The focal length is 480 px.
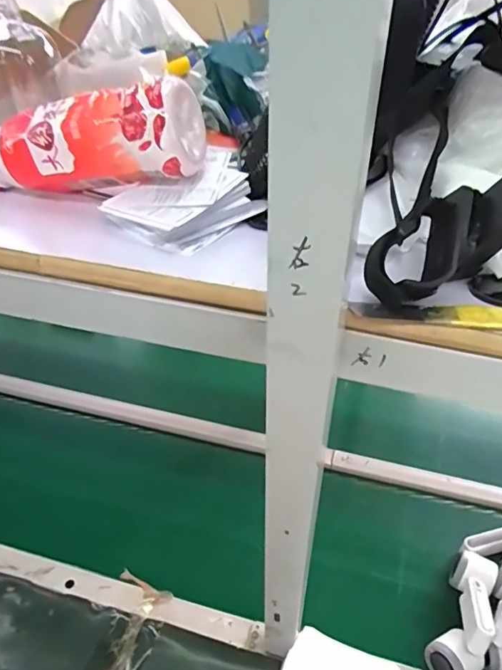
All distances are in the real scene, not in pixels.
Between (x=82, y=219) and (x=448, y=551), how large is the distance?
68.7 centimetres

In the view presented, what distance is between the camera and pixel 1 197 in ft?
1.463

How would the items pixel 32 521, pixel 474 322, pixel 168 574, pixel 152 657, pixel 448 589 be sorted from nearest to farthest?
1. pixel 474 322
2. pixel 152 657
3. pixel 448 589
4. pixel 168 574
5. pixel 32 521

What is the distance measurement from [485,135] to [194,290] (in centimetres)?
24.1

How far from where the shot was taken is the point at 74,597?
66.7cm

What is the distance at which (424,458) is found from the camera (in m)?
0.993

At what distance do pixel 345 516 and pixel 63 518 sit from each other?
506 millimetres

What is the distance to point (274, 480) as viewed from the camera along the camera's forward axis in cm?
35.4

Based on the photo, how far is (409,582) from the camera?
66.8 cm

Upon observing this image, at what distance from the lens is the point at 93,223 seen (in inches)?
16.03

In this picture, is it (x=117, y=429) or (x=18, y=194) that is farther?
(x=117, y=429)

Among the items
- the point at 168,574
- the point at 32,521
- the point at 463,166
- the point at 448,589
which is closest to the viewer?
the point at 463,166

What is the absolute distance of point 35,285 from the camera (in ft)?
1.193

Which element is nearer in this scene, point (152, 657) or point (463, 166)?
point (463, 166)

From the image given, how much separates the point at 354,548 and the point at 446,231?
58.3 cm

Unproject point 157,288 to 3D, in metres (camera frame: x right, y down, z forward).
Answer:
(-0.062, -0.028, 0.334)

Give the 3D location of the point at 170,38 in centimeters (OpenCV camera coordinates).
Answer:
(-10.4, -38.7, 71.3)

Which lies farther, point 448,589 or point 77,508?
point 77,508

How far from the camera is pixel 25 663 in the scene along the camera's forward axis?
60.2 centimetres

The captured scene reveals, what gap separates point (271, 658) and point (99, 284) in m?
0.533

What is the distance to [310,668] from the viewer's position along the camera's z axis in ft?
1.731

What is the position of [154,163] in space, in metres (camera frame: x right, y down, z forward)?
(-0.069, -0.120, 0.374)

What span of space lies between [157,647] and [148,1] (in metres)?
0.864
